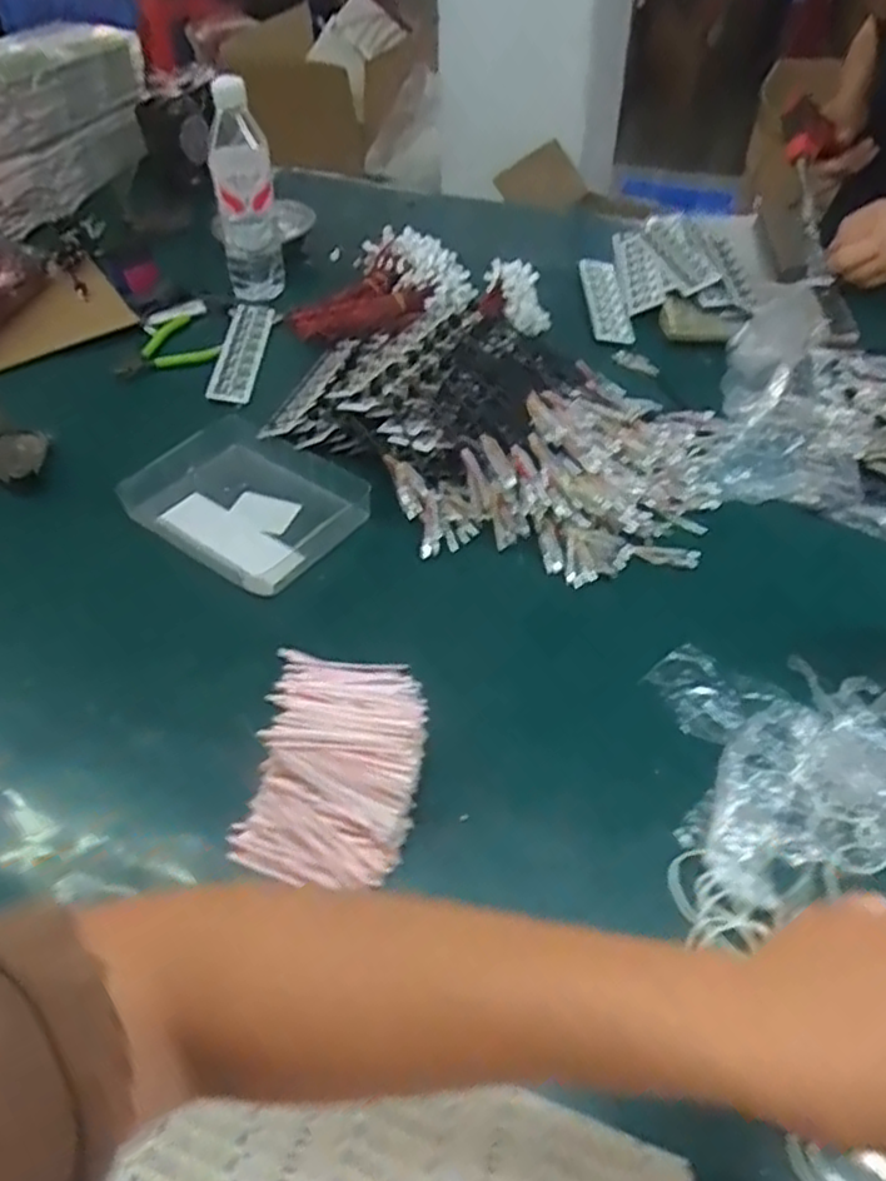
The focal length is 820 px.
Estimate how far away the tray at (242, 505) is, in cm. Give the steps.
Endpoints: (117, 488), (369, 511)
True span ≈ 22.5 cm
Apparent span = √((369 − 117)² + (511 − 488)²) = 253 px
Depth = focal length × true span / apparent span = 820 × 22.5 / 253 = 72.9 cm
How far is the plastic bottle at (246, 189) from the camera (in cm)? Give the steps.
Endpoints: (223, 74), (261, 303)
True span ≈ 25.7 cm
Apparent span = √((261 − 223)² + (303 − 74)²) = 232 px
Depth = focal length × true span / apparent span = 820 × 25.7 / 232 = 90.8 cm
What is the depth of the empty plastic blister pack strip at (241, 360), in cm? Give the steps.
Endpoints: (256, 305), (226, 403)
True span ≈ 11.3 cm
Apparent span = √((256 − 226)² + (403 − 305)²) = 102 px
Depth = focal length × true span / apparent span = 820 × 11.3 / 102 = 90.8 cm
